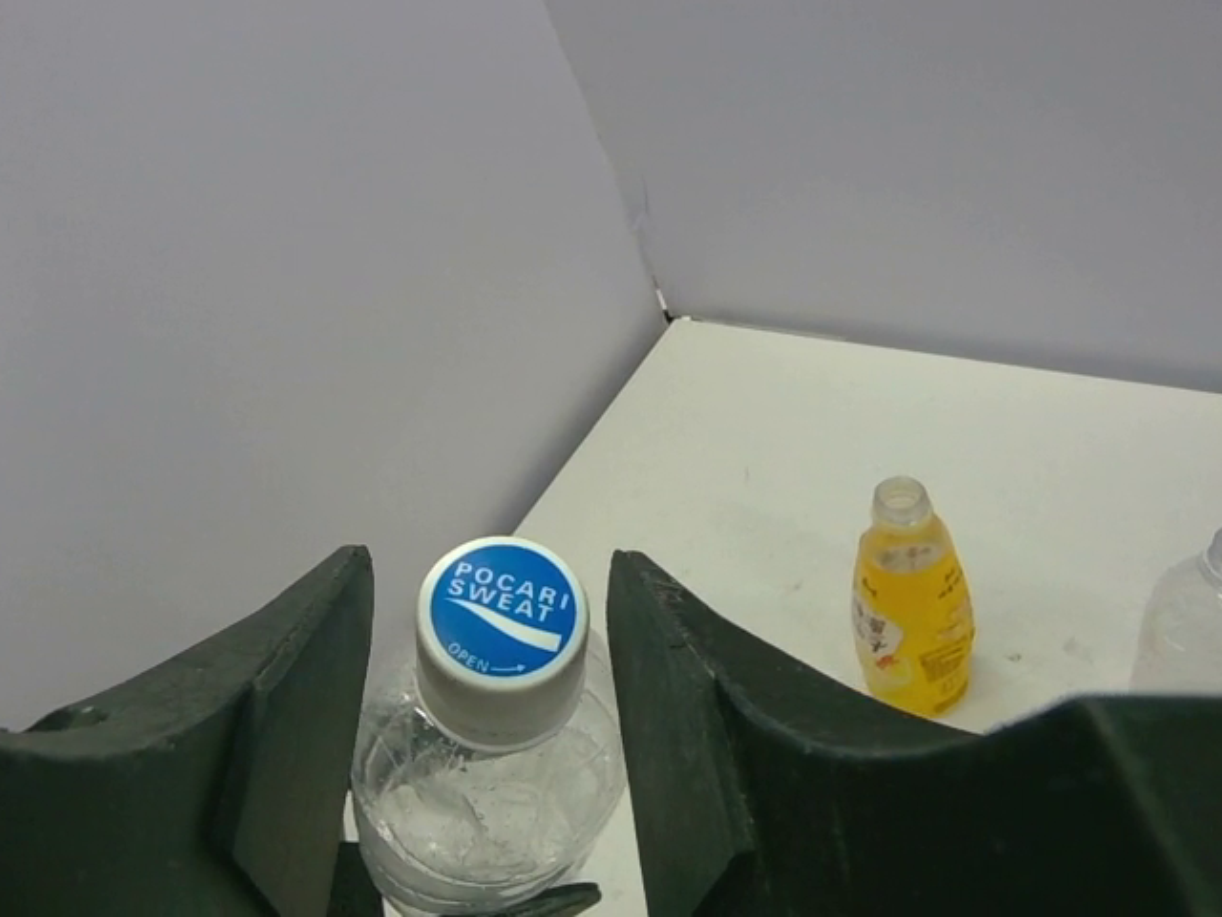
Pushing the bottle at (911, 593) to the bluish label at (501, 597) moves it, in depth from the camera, closer
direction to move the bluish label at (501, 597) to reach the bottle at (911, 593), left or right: right
